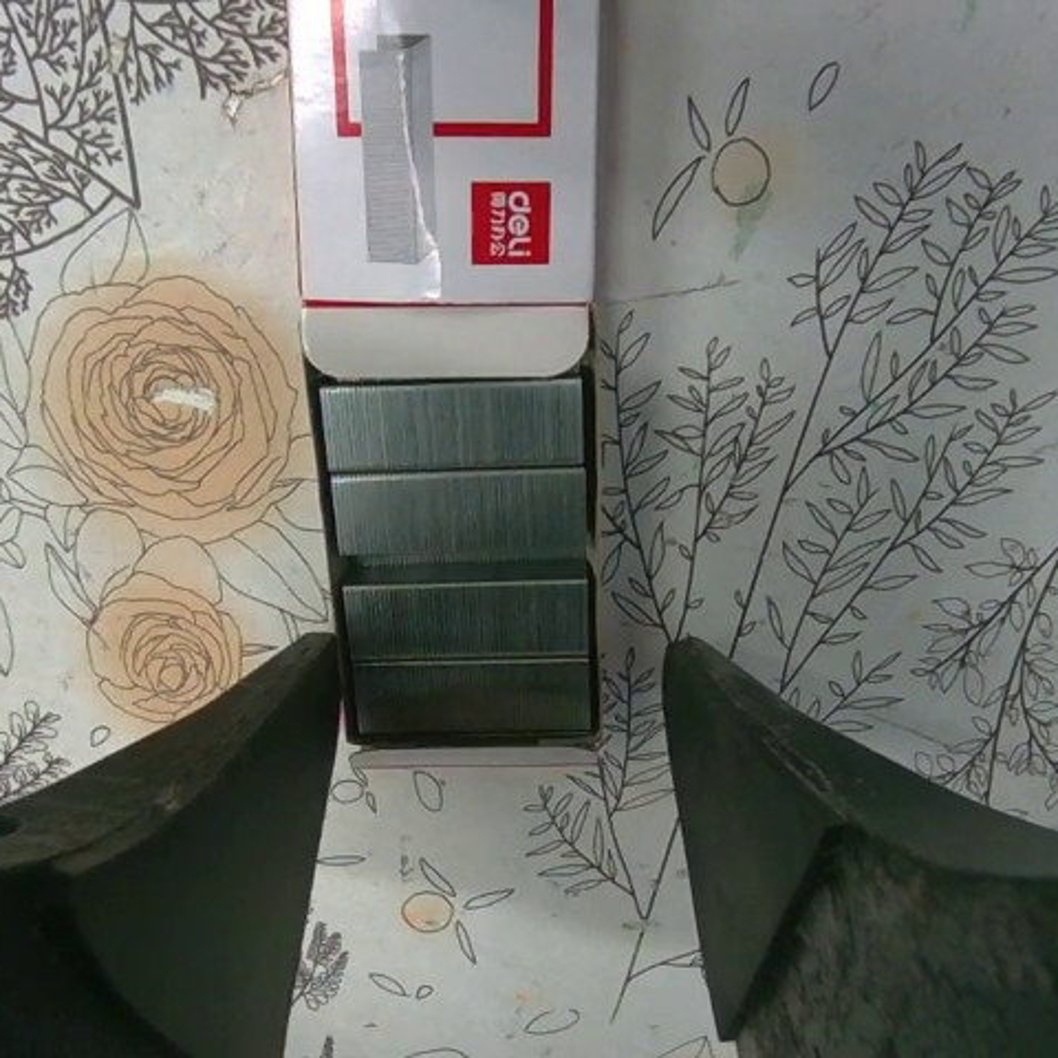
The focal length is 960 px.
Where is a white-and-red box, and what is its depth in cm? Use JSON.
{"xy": [446, 87], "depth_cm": 11.5}
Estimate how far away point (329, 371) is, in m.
0.128
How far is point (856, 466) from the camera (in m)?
0.140
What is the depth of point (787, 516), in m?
0.143
